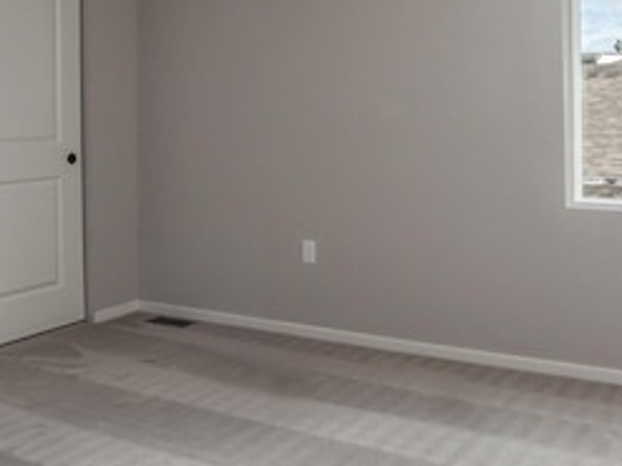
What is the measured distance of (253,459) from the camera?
10.1 feet

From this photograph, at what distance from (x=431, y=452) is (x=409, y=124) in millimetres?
1714

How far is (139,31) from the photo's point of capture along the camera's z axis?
508cm

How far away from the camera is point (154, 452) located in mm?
3204

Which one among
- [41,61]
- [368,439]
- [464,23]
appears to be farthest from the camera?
[41,61]

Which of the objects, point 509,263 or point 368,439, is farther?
point 509,263

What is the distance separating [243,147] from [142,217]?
0.91 metres

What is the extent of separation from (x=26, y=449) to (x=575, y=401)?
7.09ft

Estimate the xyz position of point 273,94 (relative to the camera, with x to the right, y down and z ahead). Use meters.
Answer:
(-0.20, -0.79, 4.57)

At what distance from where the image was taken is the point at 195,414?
11.7ft

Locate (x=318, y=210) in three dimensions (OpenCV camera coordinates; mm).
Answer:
(59, -134, 4490)

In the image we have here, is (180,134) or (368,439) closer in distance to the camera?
(368,439)

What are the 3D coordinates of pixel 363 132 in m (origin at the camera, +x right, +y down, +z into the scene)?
(0.29, -0.54, 4.26)

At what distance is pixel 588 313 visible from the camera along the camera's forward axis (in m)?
3.65

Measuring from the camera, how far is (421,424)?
330 centimetres

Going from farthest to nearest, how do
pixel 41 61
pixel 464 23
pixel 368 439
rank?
pixel 41 61 > pixel 464 23 > pixel 368 439

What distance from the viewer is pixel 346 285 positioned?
4438 millimetres

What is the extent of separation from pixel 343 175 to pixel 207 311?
1281mm

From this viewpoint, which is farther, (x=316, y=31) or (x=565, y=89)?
(x=316, y=31)

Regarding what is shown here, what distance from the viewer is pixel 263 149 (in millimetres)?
4664

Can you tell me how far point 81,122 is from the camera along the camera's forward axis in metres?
4.94

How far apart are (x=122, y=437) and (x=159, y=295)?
1946 millimetres

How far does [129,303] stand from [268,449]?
92.2 inches
